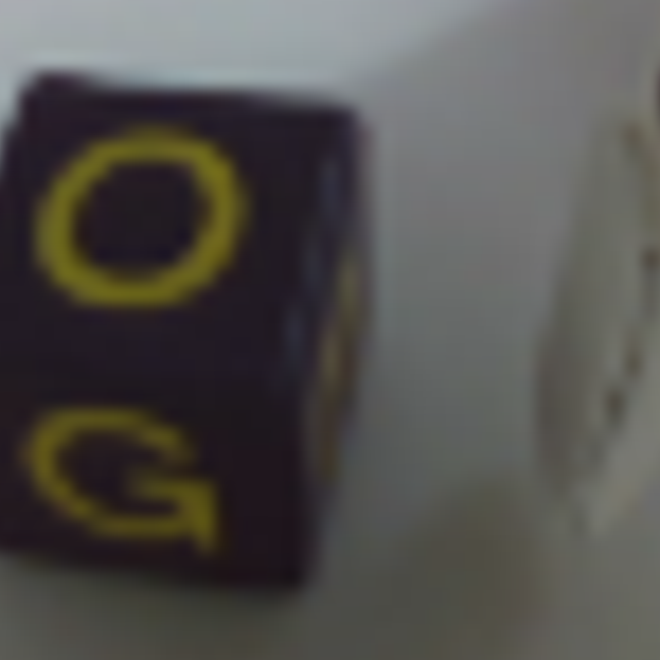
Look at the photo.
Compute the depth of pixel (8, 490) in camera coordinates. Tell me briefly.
About 182 mm.
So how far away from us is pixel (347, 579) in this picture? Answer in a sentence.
Pixel (347, 579) sits about 192 mm away.
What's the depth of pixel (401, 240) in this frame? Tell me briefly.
223 mm, roughly.
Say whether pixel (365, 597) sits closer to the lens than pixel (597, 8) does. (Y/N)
Y
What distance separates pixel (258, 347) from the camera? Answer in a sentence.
Pixel (258, 347) sits about 167 mm away.
